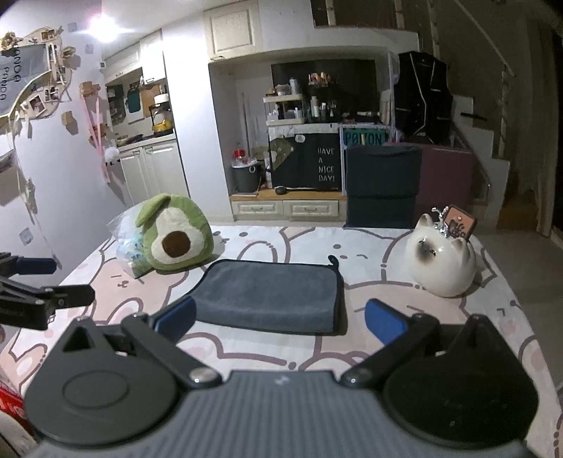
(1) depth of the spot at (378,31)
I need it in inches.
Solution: Approx. 54 inches
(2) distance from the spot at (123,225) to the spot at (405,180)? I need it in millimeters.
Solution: Approx. 1211 millimeters
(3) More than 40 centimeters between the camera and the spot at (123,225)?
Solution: Yes
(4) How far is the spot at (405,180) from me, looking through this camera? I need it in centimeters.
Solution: Approx. 118 centimeters
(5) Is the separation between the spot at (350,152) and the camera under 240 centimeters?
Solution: Yes
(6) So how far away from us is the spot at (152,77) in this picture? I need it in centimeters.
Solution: Approx. 191 centimeters
